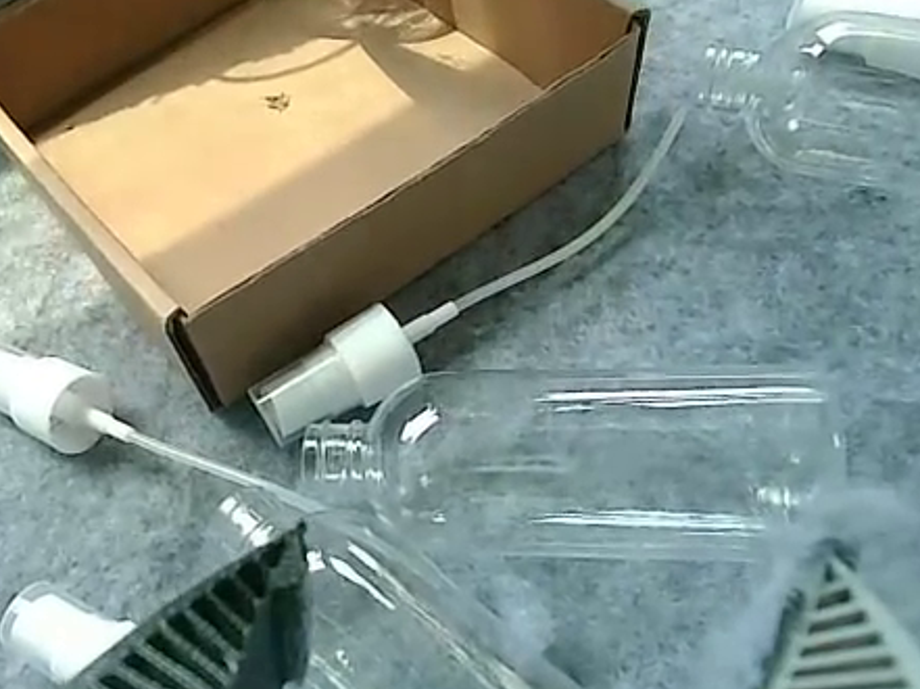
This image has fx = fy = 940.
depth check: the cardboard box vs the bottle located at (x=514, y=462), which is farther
cardboard box
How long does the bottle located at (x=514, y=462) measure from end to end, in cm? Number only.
12.9
